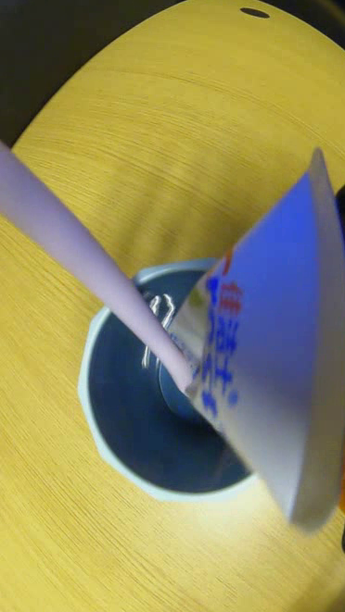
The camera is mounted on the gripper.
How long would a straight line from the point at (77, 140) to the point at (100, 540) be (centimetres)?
39 centimeters
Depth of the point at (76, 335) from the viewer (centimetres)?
23 centimeters
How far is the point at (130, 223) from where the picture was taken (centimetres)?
23 centimeters
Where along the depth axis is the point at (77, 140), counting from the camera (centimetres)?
27 centimeters
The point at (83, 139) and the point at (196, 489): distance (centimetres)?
33 centimeters
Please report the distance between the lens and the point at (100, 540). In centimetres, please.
18 centimeters
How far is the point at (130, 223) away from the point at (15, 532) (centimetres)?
33 centimeters
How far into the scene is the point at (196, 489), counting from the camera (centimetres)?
8 centimeters
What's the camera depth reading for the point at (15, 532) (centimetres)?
20 centimeters
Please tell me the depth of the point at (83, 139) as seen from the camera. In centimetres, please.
27 centimeters
